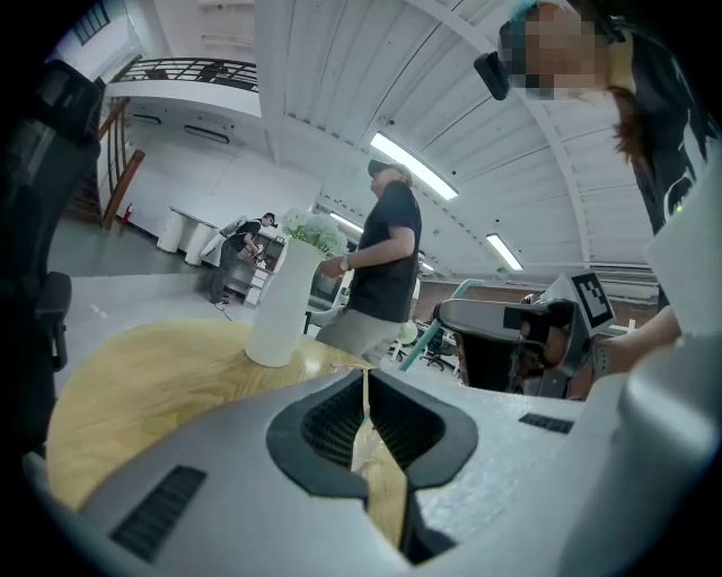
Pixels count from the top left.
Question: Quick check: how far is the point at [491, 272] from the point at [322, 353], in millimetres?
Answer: Approximately 5107 mm

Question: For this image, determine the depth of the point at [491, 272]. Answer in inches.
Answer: Approximately 157.1 in

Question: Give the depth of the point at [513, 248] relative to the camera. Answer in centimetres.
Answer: Approximately 274.3 cm

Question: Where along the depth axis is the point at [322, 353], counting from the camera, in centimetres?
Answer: Approximately 44.8 cm

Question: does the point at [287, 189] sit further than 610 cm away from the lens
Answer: No

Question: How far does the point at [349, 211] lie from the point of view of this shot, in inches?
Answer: Approximately 169.8 in

